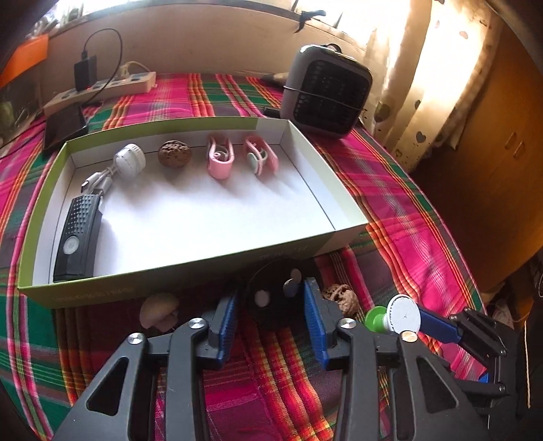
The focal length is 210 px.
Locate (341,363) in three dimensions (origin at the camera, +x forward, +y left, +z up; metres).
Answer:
(0.065, -0.027, -0.050)

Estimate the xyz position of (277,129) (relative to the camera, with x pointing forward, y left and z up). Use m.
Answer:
(0.214, -0.006, 0.113)

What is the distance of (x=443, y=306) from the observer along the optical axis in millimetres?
166

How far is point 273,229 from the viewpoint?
16.2 cm

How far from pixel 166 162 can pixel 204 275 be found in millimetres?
108

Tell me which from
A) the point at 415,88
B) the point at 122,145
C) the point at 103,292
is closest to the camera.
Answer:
the point at 103,292

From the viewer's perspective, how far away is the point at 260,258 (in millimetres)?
116

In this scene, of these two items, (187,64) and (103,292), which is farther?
(187,64)

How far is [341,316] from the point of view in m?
0.086

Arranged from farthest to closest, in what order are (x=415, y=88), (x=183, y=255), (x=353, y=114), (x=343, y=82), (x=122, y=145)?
(x=415, y=88)
(x=353, y=114)
(x=343, y=82)
(x=122, y=145)
(x=183, y=255)

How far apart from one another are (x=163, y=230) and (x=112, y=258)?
0.043m

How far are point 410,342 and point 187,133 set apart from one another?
0.226 meters

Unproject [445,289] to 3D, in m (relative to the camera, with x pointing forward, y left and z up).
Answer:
(0.182, -0.211, -0.071)

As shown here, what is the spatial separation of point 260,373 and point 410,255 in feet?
0.639

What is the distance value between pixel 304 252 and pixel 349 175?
6.23 inches

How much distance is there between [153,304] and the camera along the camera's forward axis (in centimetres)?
8.7

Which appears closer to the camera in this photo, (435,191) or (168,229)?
(168,229)

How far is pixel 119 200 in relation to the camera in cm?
13.5

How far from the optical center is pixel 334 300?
117 mm

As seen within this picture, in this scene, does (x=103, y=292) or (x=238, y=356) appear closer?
(x=103, y=292)

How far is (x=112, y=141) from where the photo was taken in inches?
5.55

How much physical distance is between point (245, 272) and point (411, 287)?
16.1 cm

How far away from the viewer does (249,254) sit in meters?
0.108
